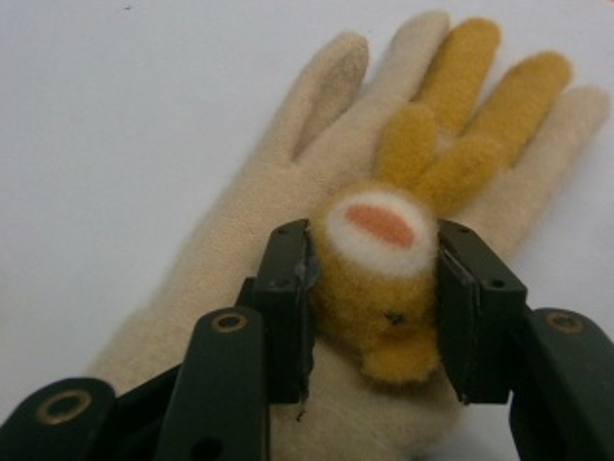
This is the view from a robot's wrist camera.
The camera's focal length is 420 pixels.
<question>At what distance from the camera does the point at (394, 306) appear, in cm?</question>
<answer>8.4</answer>
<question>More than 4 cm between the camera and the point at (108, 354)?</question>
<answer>Yes.</answer>
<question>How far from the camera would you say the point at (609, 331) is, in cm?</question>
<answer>11.0</answer>
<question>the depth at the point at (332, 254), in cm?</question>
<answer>8.7</answer>
